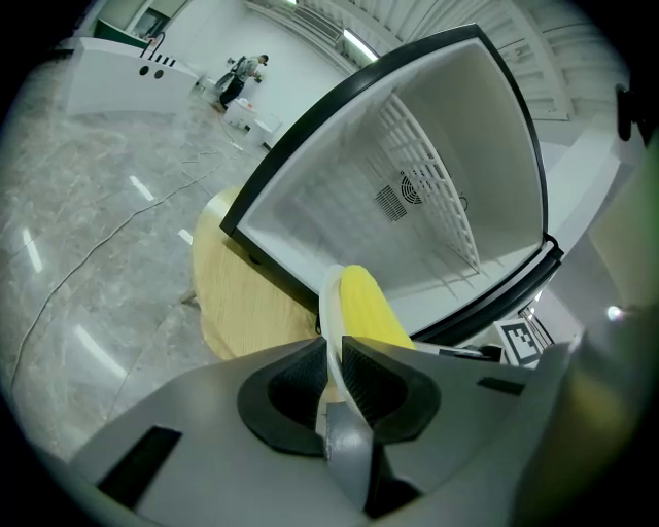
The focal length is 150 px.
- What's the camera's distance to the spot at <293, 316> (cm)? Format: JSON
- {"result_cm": 24.5}
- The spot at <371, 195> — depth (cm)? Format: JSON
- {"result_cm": 34.7}
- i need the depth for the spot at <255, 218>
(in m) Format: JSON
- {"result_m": 0.194}
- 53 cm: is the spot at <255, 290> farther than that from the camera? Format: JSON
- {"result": false}
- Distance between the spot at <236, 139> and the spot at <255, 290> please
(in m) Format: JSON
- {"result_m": 3.137}
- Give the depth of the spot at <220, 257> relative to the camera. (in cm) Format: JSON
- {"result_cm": 19.6}
